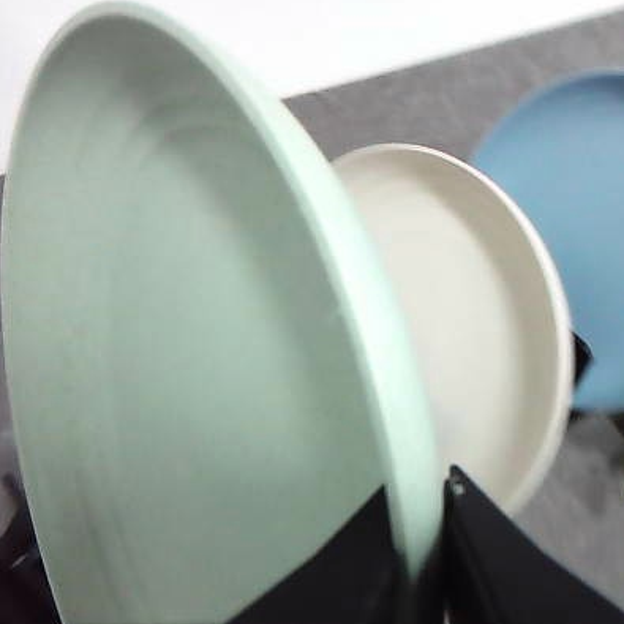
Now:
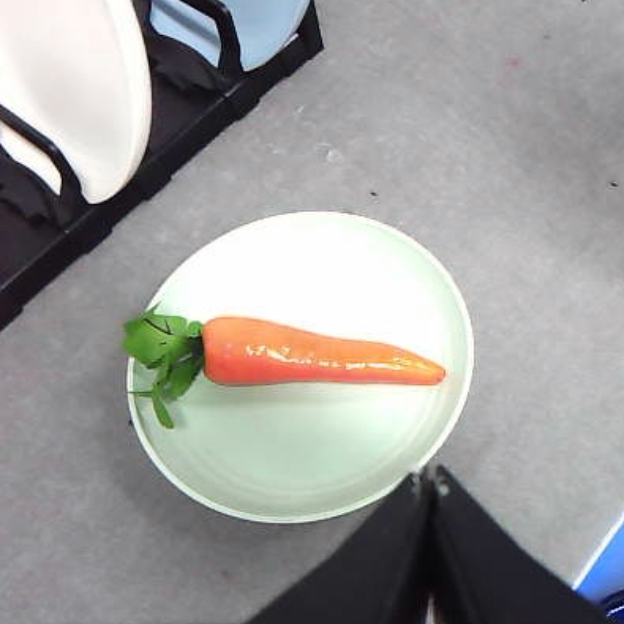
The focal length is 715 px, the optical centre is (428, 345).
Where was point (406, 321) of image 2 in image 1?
out of view
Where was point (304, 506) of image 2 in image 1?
out of view
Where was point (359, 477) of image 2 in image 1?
out of view
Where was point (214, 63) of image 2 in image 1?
hidden
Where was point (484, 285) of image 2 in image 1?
out of view
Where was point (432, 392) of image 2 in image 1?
out of view
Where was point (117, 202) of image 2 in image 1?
hidden
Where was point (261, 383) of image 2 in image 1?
out of view
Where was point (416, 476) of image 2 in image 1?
on the gripper
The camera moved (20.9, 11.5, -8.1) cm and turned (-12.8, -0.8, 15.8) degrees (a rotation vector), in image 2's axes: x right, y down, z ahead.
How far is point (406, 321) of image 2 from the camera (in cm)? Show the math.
Same point in image 1: out of view, so can't triangulate
Depth ≈ 44.4 cm
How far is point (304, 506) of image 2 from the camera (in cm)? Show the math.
Same point in image 1: out of view, so can't triangulate
Depth ≈ 39.0 cm
